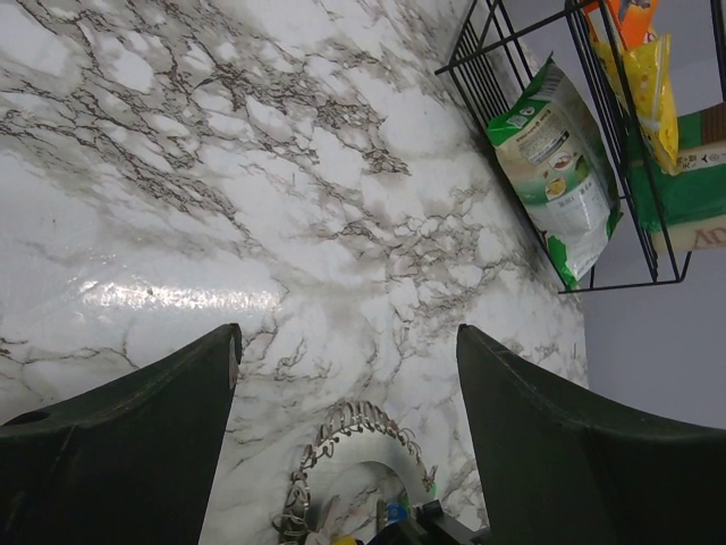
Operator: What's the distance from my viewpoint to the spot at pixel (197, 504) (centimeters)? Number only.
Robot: 11.2
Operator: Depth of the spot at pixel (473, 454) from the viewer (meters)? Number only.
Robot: 0.467
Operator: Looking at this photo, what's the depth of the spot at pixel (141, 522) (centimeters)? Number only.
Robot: 8.4
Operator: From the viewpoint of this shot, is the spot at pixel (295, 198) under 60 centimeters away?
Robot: Yes
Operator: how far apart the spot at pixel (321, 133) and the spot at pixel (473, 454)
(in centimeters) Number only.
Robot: 35.5
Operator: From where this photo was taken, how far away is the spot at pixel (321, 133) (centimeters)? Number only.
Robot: 34.2
